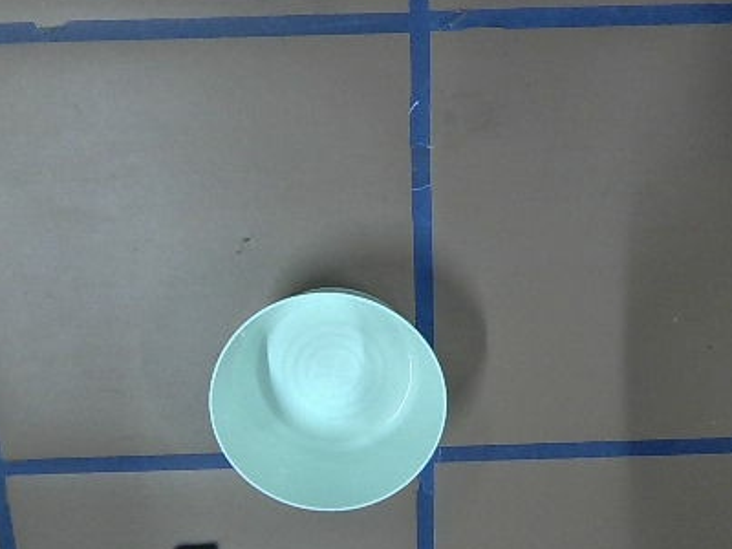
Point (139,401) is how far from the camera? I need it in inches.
19.0in.

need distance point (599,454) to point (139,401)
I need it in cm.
Just about 26.1cm.

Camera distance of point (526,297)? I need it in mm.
Maybe 455mm.

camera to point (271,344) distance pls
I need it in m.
About 0.467m.

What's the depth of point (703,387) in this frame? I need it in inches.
It's about 18.4in away.

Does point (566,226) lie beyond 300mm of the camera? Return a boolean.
True

